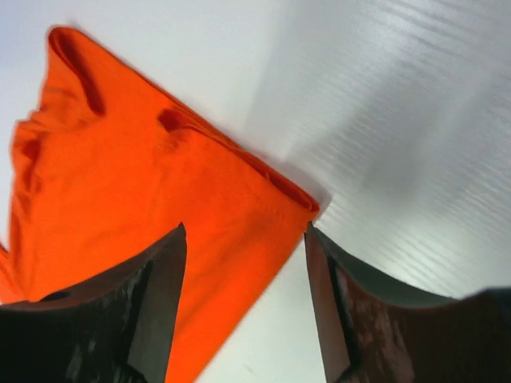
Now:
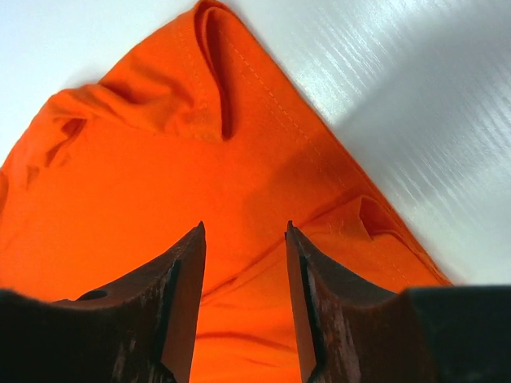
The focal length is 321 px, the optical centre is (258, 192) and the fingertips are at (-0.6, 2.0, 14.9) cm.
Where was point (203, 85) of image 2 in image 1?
[75, 84]
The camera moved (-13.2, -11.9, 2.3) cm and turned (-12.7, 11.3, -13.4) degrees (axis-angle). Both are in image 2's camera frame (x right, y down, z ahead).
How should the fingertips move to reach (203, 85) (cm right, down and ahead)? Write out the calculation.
Match in image 1: (75, 84)
Lens distortion: small
With the camera's turn undone = (75, 84) rotated by (12.7, -11.3, 13.4) degrees = (-4, -91)
Shift in x = -4 - 203 = -207 px
Pixels from centre = -4 - 258 = -262 px
Depth = (focal length * move right - pixels from centre * move ahead) / shift = (321 * (-13.2) - (-262) * 2.3) / (-207) = (-4237.2 - (-602.6)) / (-207) = -3634.6 / (-207) = 17.6 cm
Right of the camera = (x - centre x) * depth / focal length = (203 - 258) * 17.6 / 321 = -3.0 cm
Down from the camera = (y - centre y) * depth / focal length = (85 - 192) * 17.6 / 321 = -5.9 cm
From the fingertips = (right, down, depth) - fingertips = (-3.0, -5.9, 17.6) - (-0.6, 2.0, 14.9) = (-2.4, -7.9, 2.7) cm
Between the fingers? no
